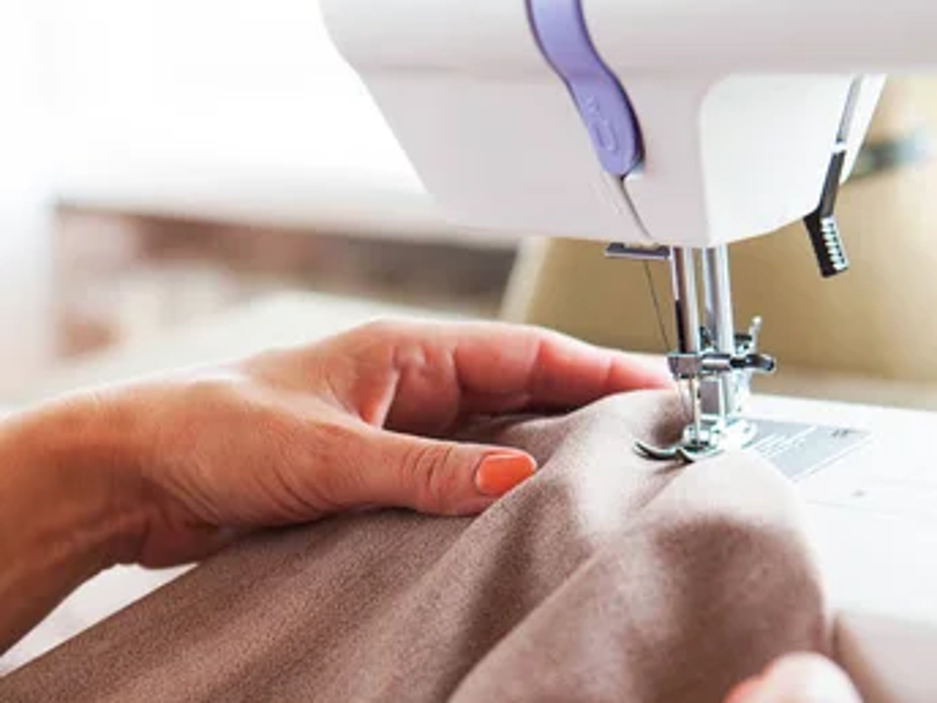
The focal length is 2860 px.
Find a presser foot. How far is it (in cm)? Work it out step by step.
Position in the image: (701, 442)
Edge pixels: (641, 456), (755, 431)
Span in the image = sqrt((755 - 641)^2 + (456 - 431)^2) = 117 px
Physical span: about 2.9 cm
Depth = focal length * physical span / span in the image = 2860 * 2.9 / 117 = 70.9 cm
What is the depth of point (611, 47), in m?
0.664
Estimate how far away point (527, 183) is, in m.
0.722
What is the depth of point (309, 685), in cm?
66.4
